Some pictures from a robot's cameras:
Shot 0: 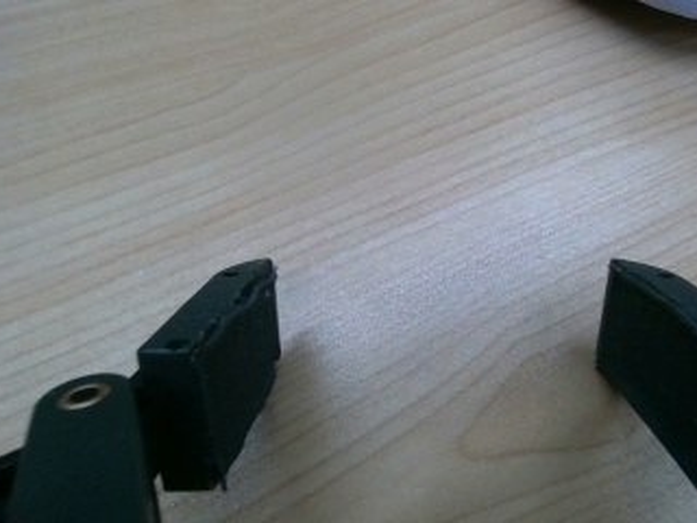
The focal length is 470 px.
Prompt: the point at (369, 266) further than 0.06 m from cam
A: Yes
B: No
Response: A

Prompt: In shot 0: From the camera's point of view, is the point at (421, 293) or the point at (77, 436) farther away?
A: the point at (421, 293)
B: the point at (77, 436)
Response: A

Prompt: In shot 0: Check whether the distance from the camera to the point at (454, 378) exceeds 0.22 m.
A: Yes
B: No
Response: B

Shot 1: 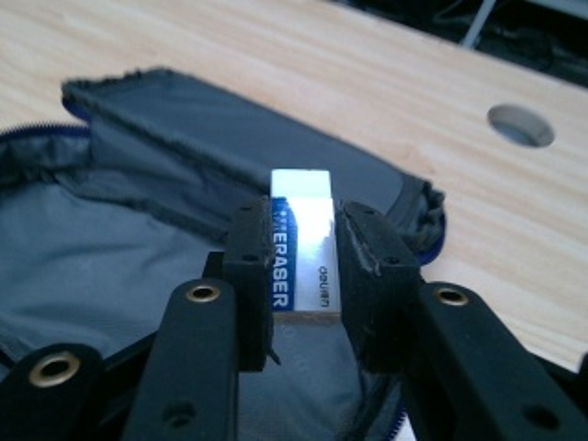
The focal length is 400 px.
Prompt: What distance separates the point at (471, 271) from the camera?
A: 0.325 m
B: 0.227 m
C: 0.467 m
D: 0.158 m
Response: B

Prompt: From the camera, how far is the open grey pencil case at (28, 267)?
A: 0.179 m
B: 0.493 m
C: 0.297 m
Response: A

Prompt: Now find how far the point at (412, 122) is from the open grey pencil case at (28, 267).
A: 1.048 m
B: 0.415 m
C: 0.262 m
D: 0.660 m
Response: C

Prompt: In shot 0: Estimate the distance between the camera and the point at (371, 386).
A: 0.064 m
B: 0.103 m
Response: B

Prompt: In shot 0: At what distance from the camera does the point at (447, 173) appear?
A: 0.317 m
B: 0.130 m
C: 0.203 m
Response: B

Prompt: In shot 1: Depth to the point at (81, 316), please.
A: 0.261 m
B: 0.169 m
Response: B

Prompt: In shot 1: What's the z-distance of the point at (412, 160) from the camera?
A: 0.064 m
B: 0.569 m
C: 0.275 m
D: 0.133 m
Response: C

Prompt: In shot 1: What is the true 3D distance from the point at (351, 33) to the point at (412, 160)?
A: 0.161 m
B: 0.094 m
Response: A

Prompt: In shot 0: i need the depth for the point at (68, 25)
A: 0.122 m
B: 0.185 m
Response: B

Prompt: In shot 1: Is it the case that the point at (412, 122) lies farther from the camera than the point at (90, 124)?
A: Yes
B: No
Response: A

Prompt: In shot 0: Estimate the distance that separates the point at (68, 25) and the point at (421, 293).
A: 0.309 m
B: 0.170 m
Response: B

